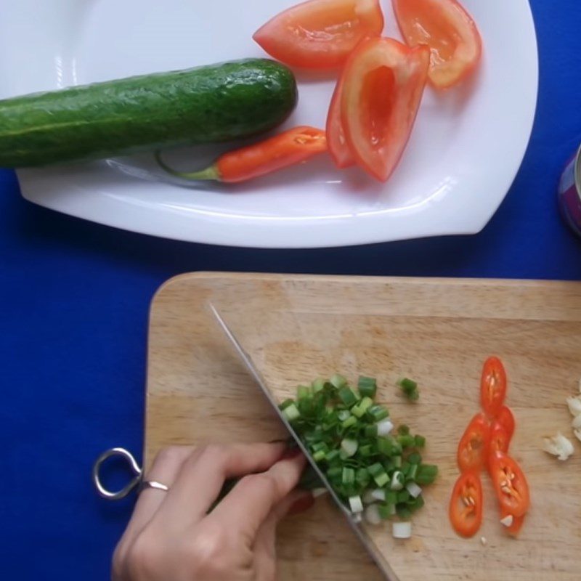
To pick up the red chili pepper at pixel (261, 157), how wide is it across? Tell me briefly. The red chili pepper at pixel (261, 157): about 1.6 centimetres.
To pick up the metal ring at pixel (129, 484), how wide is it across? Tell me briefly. The metal ring at pixel (129, 484): about 2.9 centimetres.
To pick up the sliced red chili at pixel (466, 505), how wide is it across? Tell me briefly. The sliced red chili at pixel (466, 505): about 1.7 centimetres.
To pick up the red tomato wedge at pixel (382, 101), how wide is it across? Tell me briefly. The red tomato wedge at pixel (382, 101): about 4.1 centimetres.
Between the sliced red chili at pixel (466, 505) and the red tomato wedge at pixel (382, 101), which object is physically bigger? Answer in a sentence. The red tomato wedge wins.
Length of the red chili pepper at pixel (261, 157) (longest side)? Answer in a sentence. I make the red chili pepper at pixel (261, 157) about 8.7 centimetres.
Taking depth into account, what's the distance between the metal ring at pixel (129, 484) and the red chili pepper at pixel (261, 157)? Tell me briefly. approx 19.2 centimetres
